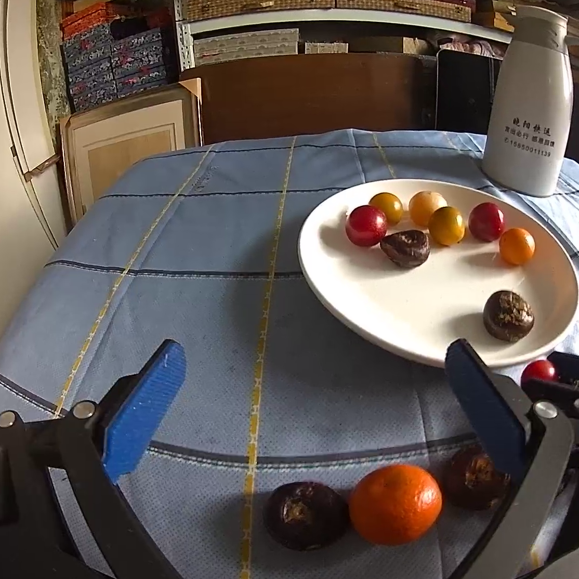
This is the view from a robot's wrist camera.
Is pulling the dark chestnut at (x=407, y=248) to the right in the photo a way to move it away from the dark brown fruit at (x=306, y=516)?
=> yes
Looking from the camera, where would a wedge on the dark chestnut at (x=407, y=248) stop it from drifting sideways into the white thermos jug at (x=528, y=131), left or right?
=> right
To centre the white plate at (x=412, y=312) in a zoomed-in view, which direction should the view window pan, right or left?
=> right
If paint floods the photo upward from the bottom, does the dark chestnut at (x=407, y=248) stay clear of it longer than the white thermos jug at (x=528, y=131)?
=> no
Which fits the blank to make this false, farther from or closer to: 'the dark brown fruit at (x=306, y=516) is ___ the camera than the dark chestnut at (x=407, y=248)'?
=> farther from
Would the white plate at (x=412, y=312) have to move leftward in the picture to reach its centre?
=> yes
